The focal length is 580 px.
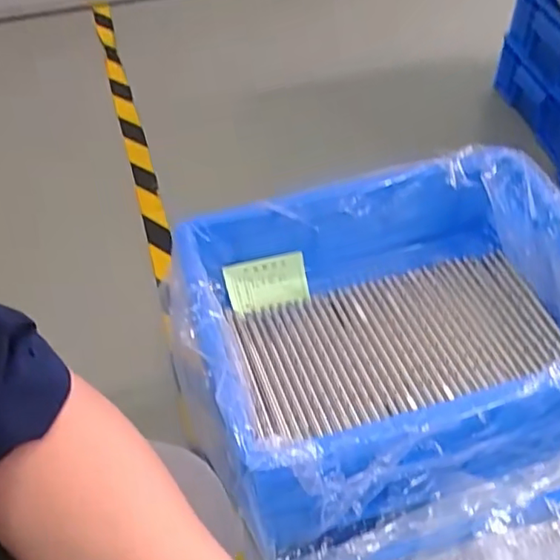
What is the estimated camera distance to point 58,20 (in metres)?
1.697

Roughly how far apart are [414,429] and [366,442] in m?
0.043

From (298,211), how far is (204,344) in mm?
217

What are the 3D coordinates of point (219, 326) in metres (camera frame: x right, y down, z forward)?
(-0.056, 0.045, 0.536)

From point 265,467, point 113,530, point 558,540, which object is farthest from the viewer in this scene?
point 558,540

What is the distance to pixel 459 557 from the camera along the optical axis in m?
0.611

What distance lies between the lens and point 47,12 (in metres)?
1.617

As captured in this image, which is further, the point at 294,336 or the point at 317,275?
the point at 317,275

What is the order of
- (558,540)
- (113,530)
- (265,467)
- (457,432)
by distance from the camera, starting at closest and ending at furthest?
(113,530), (265,467), (457,432), (558,540)

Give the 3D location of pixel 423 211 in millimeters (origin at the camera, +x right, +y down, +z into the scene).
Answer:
(171, -76, 708)

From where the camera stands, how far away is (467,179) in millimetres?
699

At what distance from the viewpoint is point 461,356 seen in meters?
0.612

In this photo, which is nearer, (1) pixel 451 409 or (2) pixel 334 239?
(1) pixel 451 409

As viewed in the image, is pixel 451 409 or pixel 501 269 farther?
pixel 501 269

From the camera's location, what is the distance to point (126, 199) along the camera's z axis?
1.183m

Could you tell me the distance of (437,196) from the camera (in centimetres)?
69.8

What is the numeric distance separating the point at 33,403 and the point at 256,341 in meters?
0.383

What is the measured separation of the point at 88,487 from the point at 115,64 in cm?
136.2

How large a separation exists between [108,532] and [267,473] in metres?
0.215

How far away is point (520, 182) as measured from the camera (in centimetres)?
67.4

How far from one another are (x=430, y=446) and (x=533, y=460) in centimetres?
12.4

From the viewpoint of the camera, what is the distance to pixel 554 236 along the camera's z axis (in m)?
0.638

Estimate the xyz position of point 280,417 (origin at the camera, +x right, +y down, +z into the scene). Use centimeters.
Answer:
(0.0, 14.0, 57.1)
